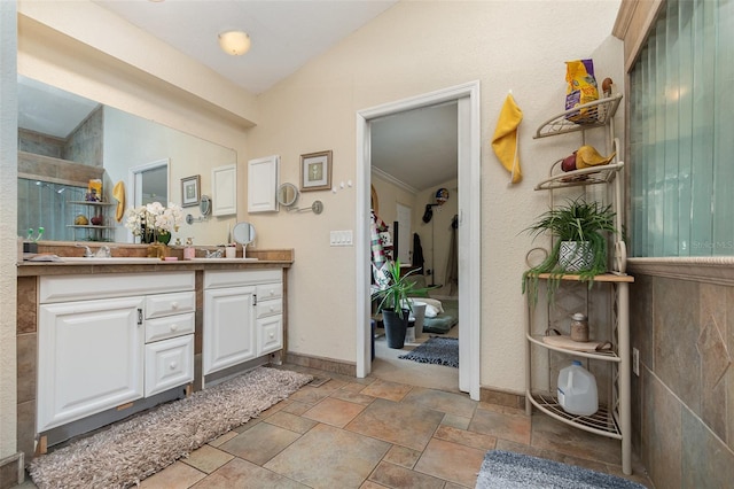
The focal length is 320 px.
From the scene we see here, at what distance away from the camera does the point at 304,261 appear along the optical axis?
2699 millimetres

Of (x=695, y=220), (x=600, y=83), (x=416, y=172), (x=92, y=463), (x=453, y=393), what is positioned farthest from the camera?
(x=416, y=172)

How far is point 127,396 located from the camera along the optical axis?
5.39 feet

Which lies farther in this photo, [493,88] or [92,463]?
[493,88]

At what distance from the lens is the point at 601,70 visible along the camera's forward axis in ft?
5.74

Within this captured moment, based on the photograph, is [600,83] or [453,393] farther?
[453,393]

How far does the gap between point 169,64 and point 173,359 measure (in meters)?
2.02

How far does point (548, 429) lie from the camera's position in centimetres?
167

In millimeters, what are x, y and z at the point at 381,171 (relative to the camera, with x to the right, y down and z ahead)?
(225, -1141, 5008)

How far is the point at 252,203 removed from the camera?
9.73 ft

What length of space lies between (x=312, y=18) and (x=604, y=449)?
3.11 metres

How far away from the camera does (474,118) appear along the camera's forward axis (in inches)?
80.3

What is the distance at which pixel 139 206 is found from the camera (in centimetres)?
222

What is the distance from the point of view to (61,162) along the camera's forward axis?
6.13 feet

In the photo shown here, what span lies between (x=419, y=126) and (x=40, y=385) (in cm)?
368

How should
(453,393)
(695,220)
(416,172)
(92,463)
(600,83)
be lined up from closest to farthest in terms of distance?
(695,220), (92,463), (600,83), (453,393), (416,172)

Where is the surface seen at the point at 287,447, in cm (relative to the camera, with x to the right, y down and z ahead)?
(-38, 96, 151)

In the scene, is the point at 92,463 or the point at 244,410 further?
the point at 244,410

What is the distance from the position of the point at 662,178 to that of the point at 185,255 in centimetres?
280

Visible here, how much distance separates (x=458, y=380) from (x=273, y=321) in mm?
1492

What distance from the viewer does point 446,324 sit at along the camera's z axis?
149 inches

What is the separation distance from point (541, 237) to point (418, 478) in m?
1.42

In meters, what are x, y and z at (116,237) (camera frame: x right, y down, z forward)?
(-1.65, -0.05, 2.10)
